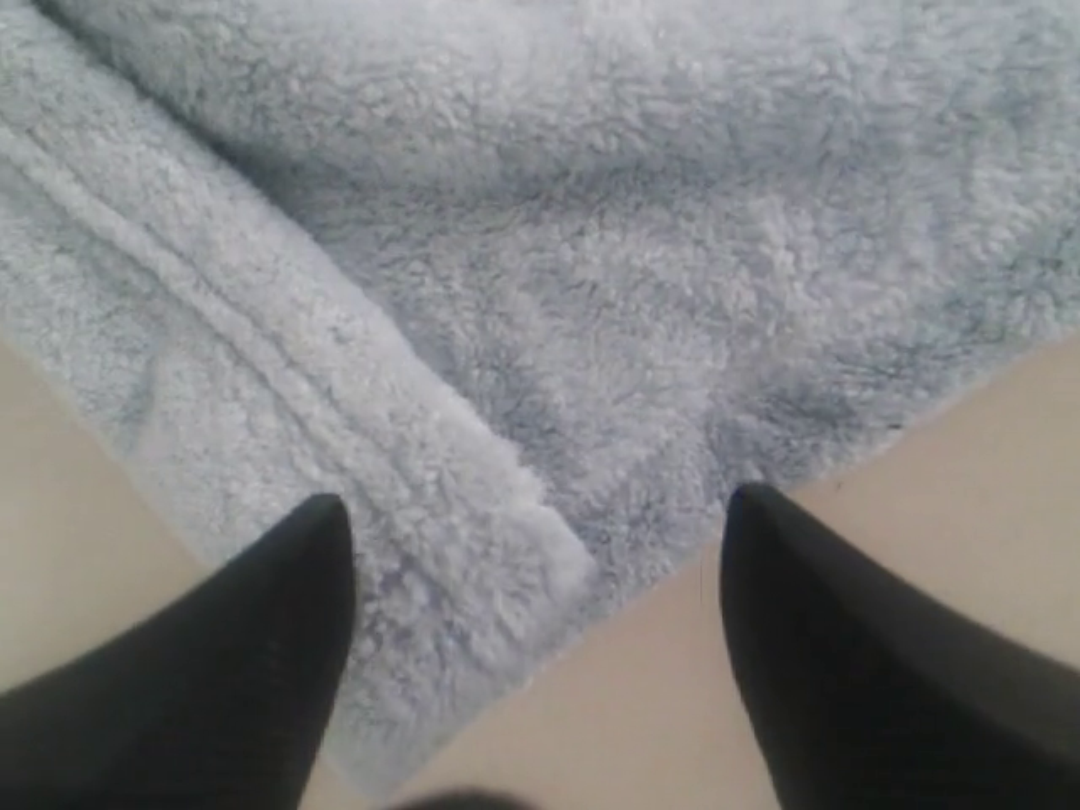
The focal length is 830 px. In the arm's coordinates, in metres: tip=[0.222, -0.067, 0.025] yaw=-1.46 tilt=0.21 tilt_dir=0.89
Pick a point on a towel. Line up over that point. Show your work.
Towel: at (523, 277)
Going straight down, the gripper lands at: (553, 569)
Gap right in the image ≈ -0.010 m
Gap up in the image ≈ 0.040 m
Image right, in the arm's axes = (cos(yaw), sin(yaw)) = (cos(-1.46), sin(-1.46)) = (0.111, -0.994)
Image up, in the arm's axes = (-sin(yaw), cos(yaw)) = (0.994, 0.111)
Move = gap right * image right + gap up * image up = -0.010 * (0.111, -0.994) + 0.040 * (0.994, 0.111) = (0.039, 0.014) m
Target = tip + move = (0.222, -0.067) + (0.039, 0.014) = (0.261, -0.053) m
Length of the move = sqrt(0.039^2 + 0.014^2) = 0.041 m
Lined up already (within 0.02 m)? 0.041 >= 0.02, so no
